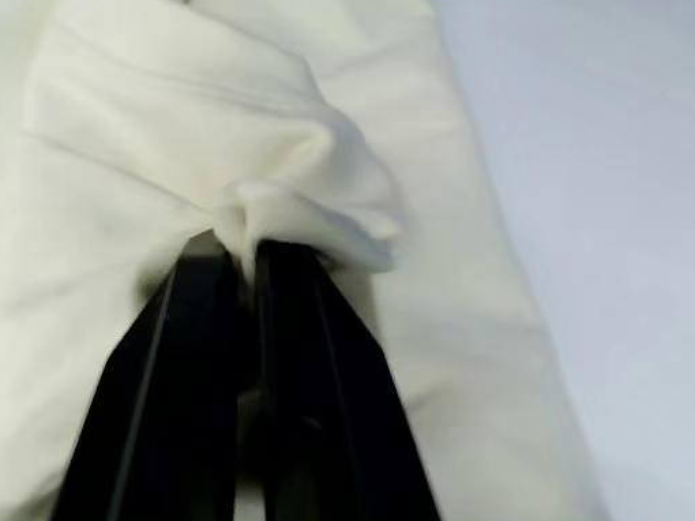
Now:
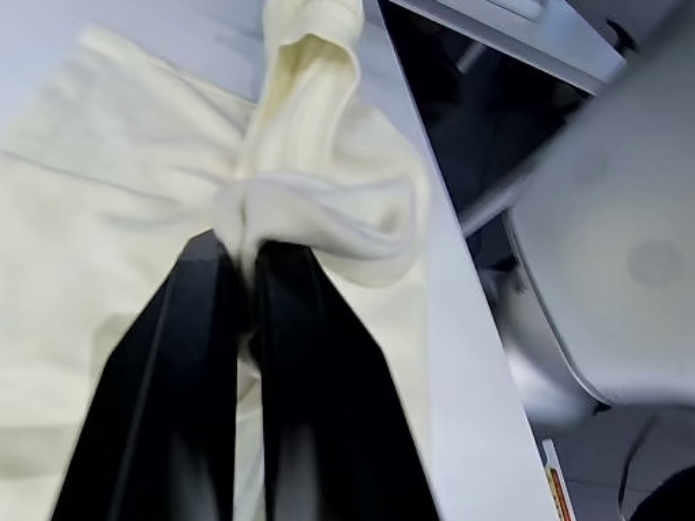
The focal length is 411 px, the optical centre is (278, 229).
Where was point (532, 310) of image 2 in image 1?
out of view
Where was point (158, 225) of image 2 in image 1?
[559, 215]
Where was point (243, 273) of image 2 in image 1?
on the gripper
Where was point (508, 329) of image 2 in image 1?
out of view
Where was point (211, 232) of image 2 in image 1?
on the gripper
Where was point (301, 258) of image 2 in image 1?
on the gripper
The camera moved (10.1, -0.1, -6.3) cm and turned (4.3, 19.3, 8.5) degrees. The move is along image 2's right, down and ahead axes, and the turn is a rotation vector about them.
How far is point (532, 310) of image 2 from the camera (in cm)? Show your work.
Same point in image 1: out of view, so can't triangulate
Depth by eye ≈ 27.1 cm
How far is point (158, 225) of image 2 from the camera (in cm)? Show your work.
Same point in image 1: (559, 215)
Lens distortion: small
With the camera's turn undone = (559, 215) rotated by (-4.3, -19.3, -8.5) degrees = (386, 220)
Disparity in x = 386 - 158 = 228 px
Pixels from centre = 386 - 278 = 108 px
Depth = (focal length * move right - pixels from centre * move ahead) / disparity = (411 * 10.1 - 108 * (-6.3)) / 228 = (4151.1 - (-680.4)) / 228 = 4831.5 / 228 = 21.2 cm
